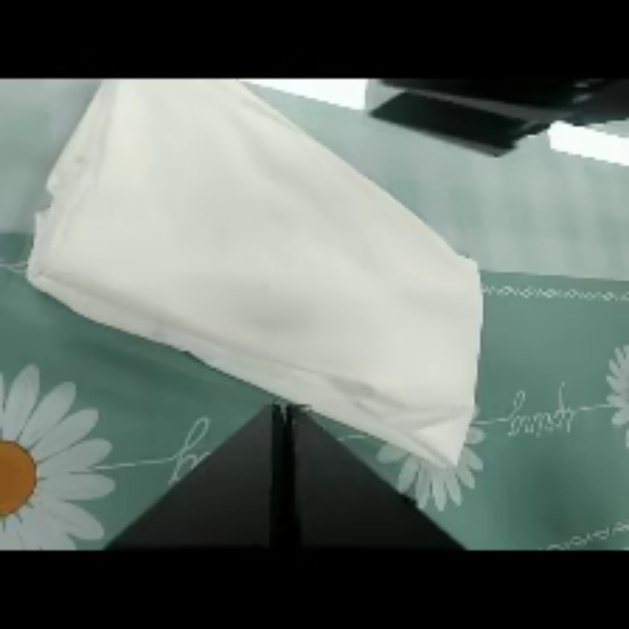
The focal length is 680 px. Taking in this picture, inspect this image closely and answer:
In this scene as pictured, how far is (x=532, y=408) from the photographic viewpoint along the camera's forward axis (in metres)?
0.606

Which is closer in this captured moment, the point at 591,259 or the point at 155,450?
the point at 155,450

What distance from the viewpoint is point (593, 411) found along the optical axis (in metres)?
0.658

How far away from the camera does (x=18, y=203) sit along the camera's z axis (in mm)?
378

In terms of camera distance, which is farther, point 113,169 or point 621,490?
point 621,490

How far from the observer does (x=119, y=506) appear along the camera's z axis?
0.369 metres

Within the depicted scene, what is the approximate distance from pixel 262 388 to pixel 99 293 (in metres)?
0.121

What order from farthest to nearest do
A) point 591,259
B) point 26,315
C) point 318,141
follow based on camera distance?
1. point 591,259
2. point 318,141
3. point 26,315

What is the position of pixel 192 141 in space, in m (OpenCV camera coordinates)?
(-0.068, -0.125, 0.459)

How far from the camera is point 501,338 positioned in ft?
1.984

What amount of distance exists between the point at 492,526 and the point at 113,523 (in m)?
0.314

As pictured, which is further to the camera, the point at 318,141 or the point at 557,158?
the point at 557,158

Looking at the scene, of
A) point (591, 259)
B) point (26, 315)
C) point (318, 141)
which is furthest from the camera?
point (591, 259)

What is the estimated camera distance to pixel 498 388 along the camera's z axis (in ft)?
1.918

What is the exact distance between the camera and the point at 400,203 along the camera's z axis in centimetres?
56.1

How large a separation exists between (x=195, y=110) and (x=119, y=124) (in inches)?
2.39

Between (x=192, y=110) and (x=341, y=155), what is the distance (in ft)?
0.439

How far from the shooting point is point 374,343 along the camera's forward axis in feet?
1.620

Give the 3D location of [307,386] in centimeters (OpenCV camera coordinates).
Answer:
(1.0, 4.2, 46.5)

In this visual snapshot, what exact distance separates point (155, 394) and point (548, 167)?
0.525 m

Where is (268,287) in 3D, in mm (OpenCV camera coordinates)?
(-17, -26, 463)

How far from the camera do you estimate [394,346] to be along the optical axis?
503 millimetres

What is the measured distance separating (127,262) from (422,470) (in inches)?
10.52
